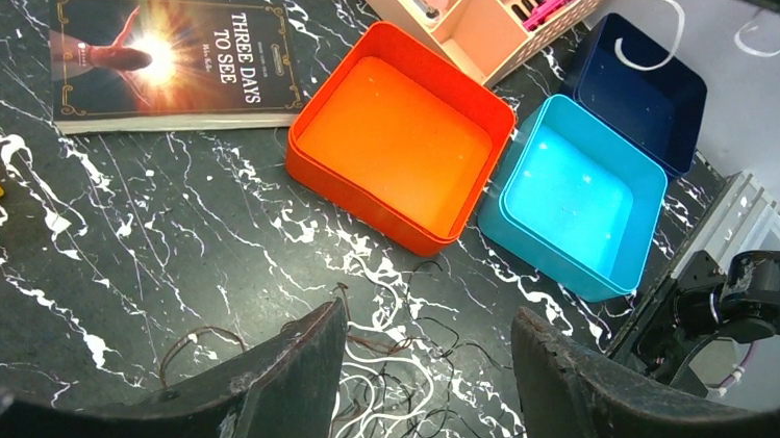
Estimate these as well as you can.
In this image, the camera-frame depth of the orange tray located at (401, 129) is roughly 500 mm.
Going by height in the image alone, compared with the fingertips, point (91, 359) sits lower.
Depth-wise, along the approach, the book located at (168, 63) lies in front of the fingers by 324 mm.
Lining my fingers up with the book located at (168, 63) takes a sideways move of 246 mm to the left.
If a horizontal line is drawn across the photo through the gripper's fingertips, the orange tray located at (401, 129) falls above it.
